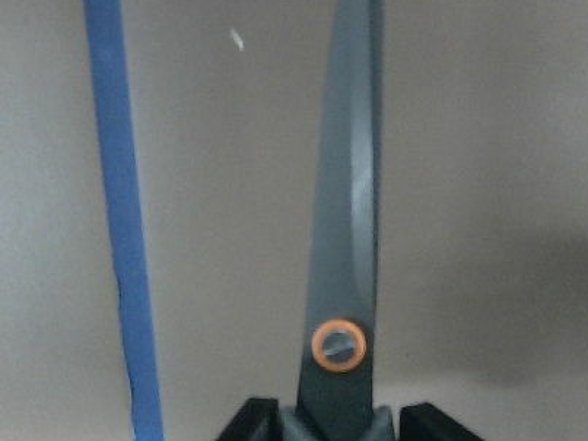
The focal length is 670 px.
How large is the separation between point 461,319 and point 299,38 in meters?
0.09

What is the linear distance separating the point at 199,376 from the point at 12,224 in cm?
7.1

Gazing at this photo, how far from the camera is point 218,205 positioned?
19.2cm

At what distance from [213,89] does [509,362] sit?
11.3cm

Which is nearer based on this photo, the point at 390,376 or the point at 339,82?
the point at 339,82

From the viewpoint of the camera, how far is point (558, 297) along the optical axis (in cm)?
18.8

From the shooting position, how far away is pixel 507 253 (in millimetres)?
188

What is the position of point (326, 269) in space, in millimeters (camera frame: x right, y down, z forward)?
(7, 10, 141)

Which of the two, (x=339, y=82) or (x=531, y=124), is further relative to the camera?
(x=531, y=124)

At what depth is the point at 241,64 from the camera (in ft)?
0.61

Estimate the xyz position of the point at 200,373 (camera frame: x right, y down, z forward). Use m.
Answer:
(-0.028, 0.045, 0.198)

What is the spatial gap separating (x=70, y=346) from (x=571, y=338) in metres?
0.15

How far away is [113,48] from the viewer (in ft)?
0.62

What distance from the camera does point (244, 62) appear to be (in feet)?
0.61

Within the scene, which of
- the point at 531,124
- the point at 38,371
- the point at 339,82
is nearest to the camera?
the point at 339,82

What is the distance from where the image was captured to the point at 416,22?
0.18 metres

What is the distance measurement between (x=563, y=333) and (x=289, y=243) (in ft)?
0.27

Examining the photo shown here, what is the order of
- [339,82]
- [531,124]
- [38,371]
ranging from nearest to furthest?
[339,82]
[531,124]
[38,371]

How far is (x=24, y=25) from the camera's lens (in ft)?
0.62

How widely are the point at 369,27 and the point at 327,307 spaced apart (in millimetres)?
60

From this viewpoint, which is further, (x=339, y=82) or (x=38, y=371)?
(x=38, y=371)

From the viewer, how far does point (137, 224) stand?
0.640 feet

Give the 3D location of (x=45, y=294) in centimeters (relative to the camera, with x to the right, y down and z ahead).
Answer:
(-7.4, 2.2, 20.0)
